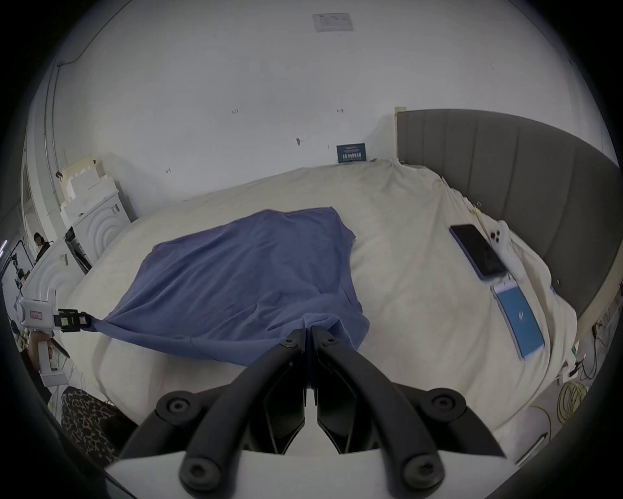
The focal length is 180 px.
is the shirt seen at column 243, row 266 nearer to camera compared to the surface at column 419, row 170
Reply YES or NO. YES
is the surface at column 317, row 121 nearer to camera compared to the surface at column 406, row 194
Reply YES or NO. NO
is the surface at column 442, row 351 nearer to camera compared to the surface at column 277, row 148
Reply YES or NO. YES
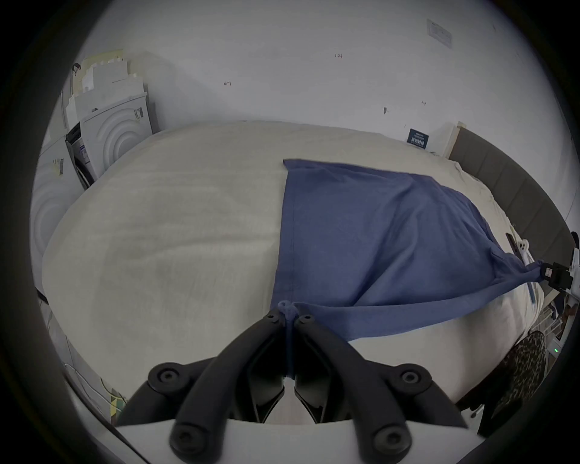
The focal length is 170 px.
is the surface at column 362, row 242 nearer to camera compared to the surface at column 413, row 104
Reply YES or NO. YES
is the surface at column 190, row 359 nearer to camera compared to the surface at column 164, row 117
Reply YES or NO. YES
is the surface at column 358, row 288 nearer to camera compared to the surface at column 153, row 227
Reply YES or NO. YES
